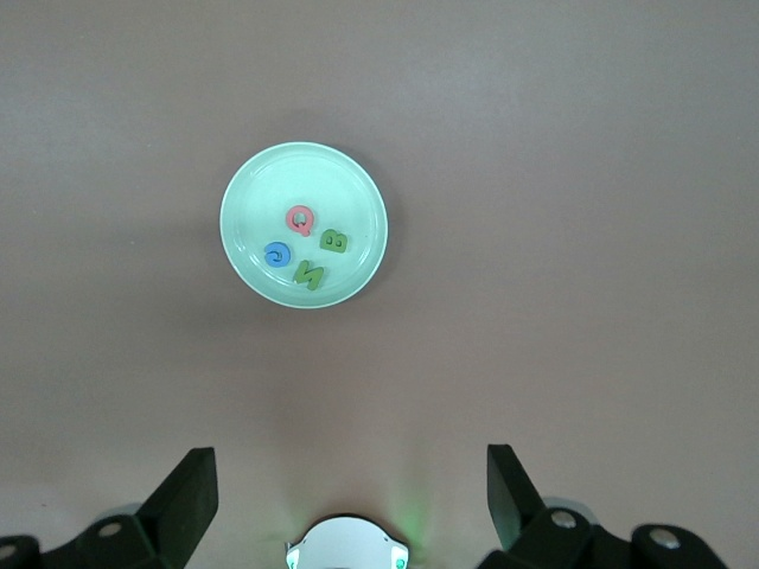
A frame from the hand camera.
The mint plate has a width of 19.9 centimetres.
